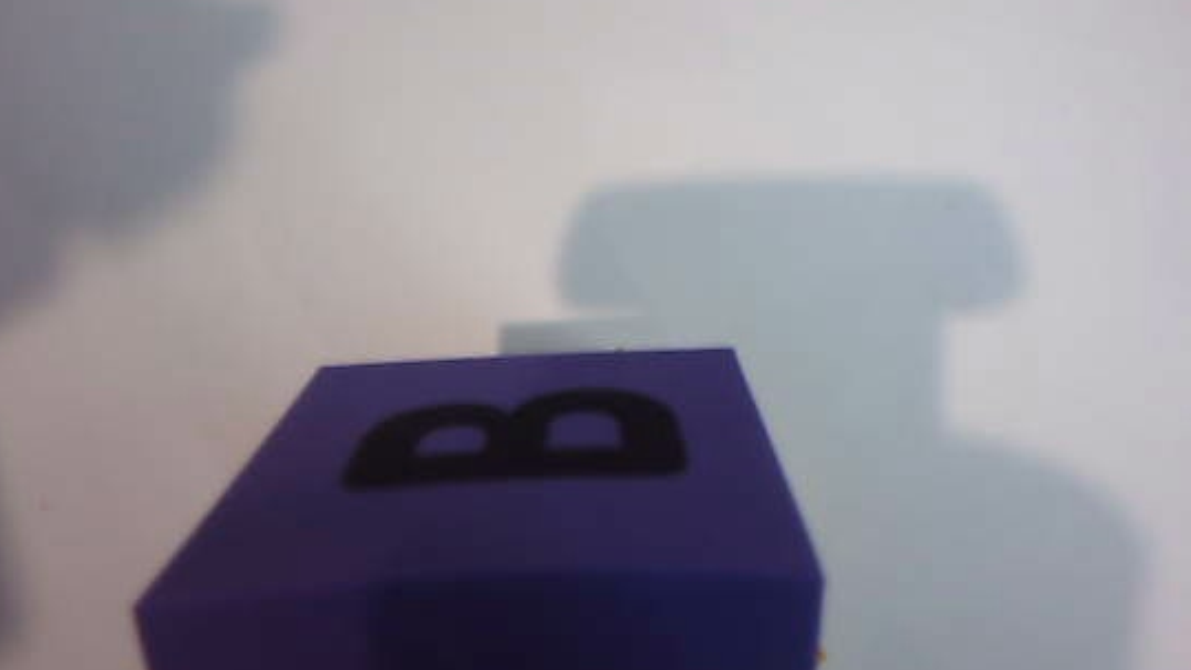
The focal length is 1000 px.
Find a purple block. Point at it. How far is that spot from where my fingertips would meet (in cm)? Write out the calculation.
Where the fingertips would meet: pixel (533, 651), depth ≈ 9.6 cm
Purple block: pixel (491, 584), depth ≈ 7.9 cm
Forward = object depth - fingertip depth = 7.9 - 9.6 = -1.7 cm
Right of the fingertips ≈ -0.2 cm
Down from the fingertips ≈ -1.2 cm
Straight-line distance = √(forward² + right² + down²) = √((-1.7)² + (-0.2)² + (-1.2)²) = 2.1 cm
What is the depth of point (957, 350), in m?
0.19
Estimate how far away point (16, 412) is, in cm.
20.3
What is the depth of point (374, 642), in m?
0.08
